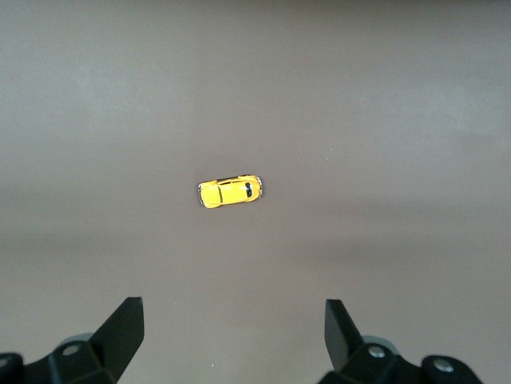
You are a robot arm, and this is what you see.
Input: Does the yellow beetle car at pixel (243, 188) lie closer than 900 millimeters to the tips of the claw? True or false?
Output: True
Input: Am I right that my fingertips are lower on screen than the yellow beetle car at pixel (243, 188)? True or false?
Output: True
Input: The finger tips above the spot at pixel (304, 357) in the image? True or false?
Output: True
